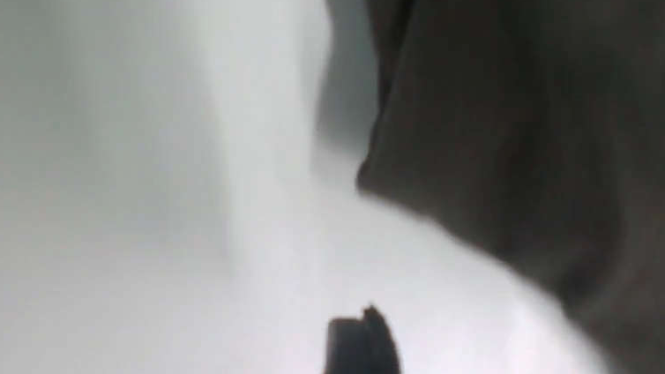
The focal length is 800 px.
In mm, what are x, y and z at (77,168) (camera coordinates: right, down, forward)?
(-50, -4, 154)

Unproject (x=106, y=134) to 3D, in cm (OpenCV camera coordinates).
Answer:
(-4.4, -1.0, 15.4)

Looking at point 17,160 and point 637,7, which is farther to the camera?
point 637,7

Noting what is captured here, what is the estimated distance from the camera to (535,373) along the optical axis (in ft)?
0.64

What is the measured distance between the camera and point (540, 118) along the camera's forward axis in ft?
0.55

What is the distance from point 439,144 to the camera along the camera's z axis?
0.16 metres

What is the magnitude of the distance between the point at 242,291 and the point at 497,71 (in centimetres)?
7.0

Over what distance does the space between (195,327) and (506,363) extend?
74mm

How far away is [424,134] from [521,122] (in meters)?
0.02

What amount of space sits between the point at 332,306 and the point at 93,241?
0.175 ft

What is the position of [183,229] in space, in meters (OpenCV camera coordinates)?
(-0.031, 0.009, 0.163)

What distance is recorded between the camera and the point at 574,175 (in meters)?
0.17

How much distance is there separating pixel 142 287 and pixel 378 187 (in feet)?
0.17

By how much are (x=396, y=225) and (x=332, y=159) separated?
0.02m

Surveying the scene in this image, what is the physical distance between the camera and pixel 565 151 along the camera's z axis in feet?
0.56

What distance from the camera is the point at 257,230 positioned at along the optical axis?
16.7 cm

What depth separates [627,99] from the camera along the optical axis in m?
0.18

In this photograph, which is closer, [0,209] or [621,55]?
[0,209]

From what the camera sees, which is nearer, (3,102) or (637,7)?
(3,102)

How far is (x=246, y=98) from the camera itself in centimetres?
15.9

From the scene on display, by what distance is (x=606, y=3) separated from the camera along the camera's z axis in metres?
0.17
